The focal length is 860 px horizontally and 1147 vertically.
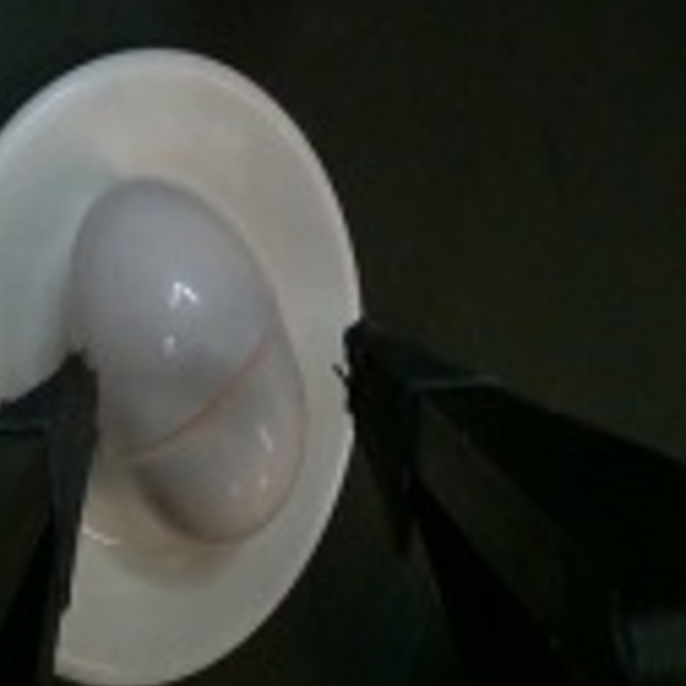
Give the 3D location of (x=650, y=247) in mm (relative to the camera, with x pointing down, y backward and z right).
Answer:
(-21, -254, 85)

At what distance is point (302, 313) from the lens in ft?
0.61

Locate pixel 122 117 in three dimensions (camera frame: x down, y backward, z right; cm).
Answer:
(-3.2, -15.7, -4.2)

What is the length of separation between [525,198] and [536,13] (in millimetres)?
35

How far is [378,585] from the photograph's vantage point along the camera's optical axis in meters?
0.21

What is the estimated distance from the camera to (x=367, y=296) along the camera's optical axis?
0.20 meters

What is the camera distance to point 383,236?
20.4 cm

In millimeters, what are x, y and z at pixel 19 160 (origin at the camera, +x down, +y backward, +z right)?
(-24, -144, -58)

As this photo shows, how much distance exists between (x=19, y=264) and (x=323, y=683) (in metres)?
0.11

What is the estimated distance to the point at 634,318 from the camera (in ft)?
0.83

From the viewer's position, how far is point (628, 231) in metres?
0.25

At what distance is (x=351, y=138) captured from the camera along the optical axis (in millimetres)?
196

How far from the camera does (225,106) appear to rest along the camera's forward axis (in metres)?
0.17

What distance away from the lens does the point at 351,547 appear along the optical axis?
209 mm
